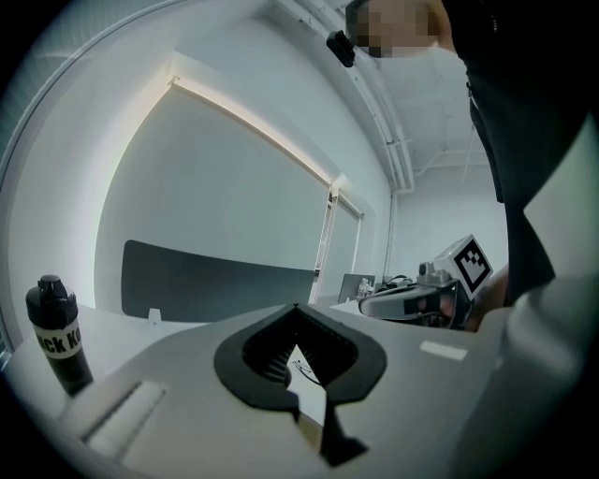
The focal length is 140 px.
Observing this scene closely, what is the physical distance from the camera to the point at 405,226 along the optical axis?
256.1 centimetres

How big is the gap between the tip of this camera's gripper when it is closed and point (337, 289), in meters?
1.496

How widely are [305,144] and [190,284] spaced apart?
964mm

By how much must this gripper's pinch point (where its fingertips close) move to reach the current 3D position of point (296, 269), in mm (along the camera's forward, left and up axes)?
(563, 18, -101)

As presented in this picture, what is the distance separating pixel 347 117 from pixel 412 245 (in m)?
2.580

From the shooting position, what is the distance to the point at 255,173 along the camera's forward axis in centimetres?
70.1

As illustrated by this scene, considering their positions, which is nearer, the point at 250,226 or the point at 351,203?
the point at 250,226

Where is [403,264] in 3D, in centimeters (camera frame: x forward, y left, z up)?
(241.9, -210.8, -52.6)

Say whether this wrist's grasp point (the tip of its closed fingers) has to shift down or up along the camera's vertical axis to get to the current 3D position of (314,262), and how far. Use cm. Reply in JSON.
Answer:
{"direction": "down", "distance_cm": 13.7}

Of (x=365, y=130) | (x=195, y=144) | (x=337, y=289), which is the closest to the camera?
(x=195, y=144)

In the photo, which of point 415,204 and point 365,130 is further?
point 415,204

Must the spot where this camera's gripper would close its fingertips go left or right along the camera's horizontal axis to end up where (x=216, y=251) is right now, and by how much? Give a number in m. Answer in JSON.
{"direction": "left", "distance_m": 0.382}

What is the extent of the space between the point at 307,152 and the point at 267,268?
820mm

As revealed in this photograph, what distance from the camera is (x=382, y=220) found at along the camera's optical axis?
203.9 centimetres

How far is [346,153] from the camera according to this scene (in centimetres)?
112.8

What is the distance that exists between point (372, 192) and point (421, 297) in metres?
1.788

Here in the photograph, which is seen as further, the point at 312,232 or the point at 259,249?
the point at 312,232

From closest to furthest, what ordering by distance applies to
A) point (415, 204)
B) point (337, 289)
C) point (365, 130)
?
point (337, 289) < point (365, 130) < point (415, 204)

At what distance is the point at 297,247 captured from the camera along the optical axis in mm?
951

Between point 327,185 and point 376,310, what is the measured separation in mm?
1146

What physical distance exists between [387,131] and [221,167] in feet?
6.897

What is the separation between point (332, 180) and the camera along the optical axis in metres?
1.172

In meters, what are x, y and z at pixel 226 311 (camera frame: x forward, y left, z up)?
(0.457, 0.264, -0.271)

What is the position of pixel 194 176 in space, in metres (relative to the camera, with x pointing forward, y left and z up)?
(0.498, 0.447, 0.266)

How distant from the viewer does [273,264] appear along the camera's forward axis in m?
0.823

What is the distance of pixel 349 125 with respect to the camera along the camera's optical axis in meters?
1.229

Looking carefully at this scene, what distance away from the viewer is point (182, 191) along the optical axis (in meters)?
0.471
